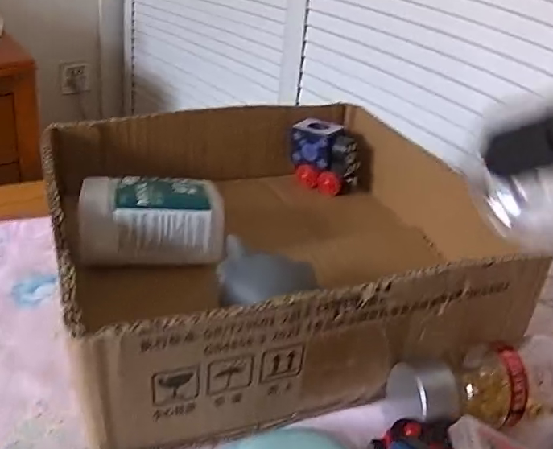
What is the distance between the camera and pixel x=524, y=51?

58.6 cm

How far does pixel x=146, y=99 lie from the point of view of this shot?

151.4 cm

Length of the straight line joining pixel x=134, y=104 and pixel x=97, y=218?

131.9 cm

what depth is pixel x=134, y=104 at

157.2 cm

